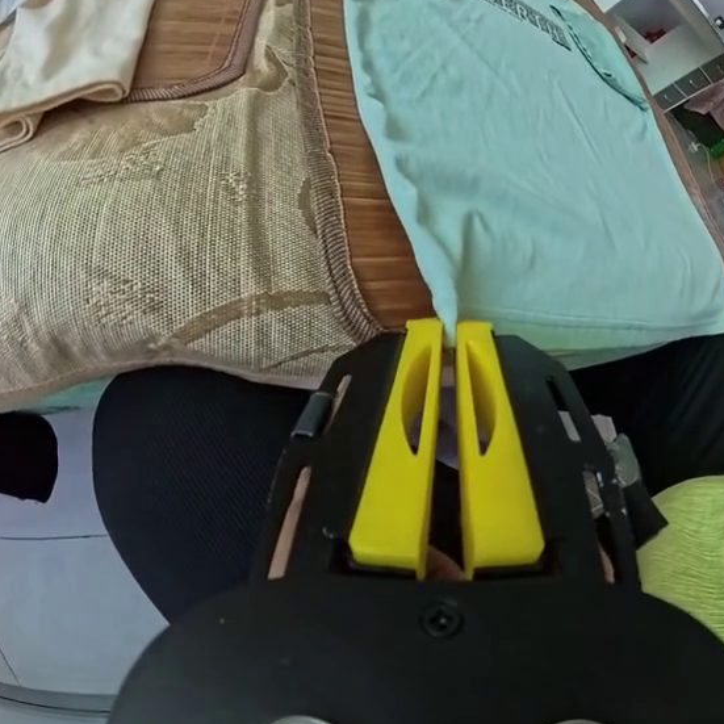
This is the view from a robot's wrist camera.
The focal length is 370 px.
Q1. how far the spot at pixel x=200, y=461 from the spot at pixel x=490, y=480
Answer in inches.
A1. 8.6

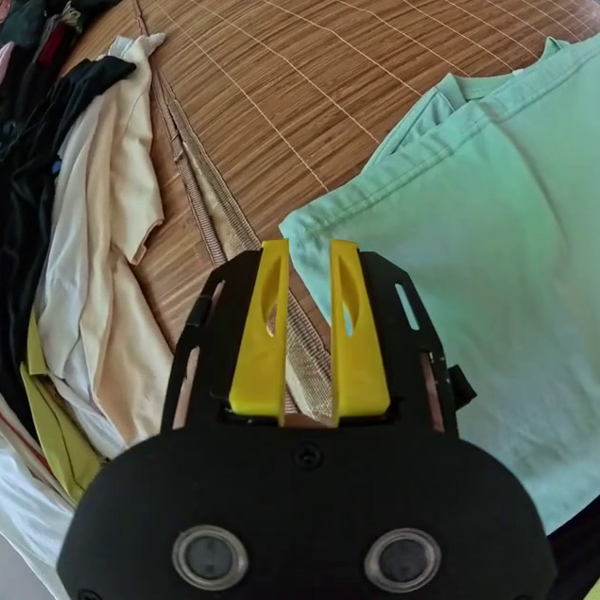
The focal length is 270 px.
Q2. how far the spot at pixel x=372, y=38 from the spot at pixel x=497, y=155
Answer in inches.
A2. 10.4

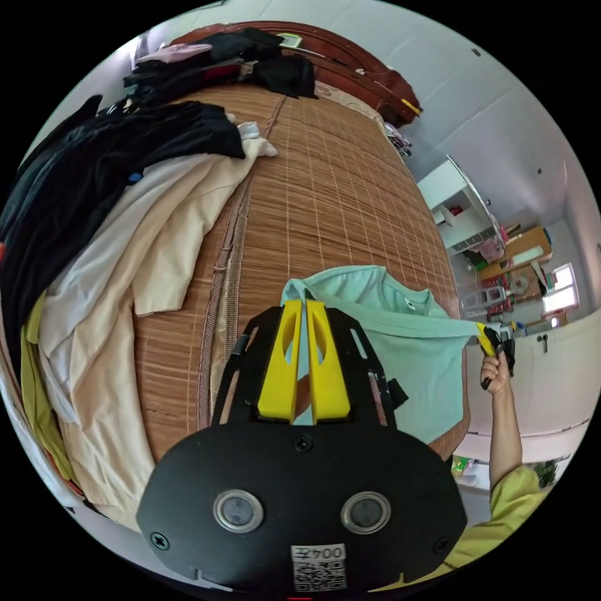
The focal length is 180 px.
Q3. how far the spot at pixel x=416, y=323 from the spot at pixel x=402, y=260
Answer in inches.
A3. 9.5

